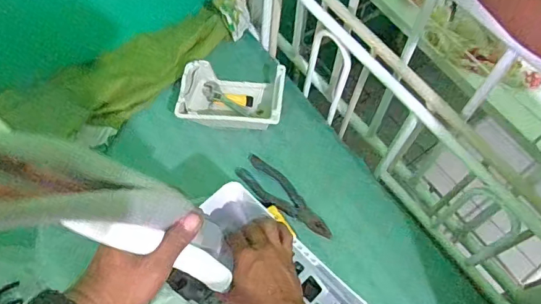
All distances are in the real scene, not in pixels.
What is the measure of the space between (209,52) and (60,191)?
0.758 m

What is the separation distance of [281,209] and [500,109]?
18.43 inches

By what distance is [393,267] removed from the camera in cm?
78.2

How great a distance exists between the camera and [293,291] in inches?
20.13

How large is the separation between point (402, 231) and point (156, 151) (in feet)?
1.614

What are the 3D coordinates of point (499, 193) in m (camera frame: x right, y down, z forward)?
(0.365, 0.067, 0.717)

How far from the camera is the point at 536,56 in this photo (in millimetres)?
551

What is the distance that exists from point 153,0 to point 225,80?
0.264 meters

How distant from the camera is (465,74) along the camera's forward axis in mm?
880

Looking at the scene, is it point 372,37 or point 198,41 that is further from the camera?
point 198,41

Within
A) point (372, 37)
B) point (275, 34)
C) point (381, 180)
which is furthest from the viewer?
point (275, 34)

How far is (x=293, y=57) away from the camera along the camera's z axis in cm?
107.4

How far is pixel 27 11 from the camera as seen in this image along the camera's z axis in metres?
0.819

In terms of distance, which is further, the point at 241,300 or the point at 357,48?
the point at 357,48

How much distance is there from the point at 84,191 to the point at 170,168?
580 mm

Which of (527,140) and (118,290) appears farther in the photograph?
(527,140)

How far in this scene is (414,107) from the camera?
74.0 cm

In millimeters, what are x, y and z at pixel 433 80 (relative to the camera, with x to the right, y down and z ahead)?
(332, -147, 916)

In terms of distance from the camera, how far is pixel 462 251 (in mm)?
823

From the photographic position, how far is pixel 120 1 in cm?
93.9

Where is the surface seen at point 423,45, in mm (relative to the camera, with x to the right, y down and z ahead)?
(315, -219, 924)

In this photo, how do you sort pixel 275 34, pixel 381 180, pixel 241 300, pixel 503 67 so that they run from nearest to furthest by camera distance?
pixel 241 300, pixel 503 67, pixel 381 180, pixel 275 34

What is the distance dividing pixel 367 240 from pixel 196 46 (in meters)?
0.527
